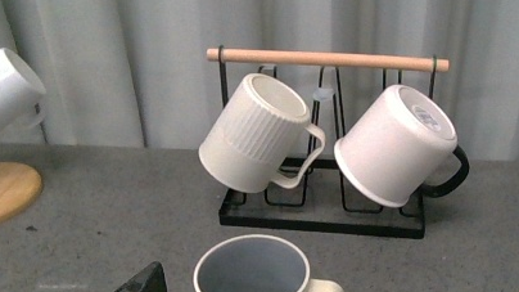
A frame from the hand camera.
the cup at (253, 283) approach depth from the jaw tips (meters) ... 0.243
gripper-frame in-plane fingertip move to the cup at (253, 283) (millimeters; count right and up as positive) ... (-68, -234)
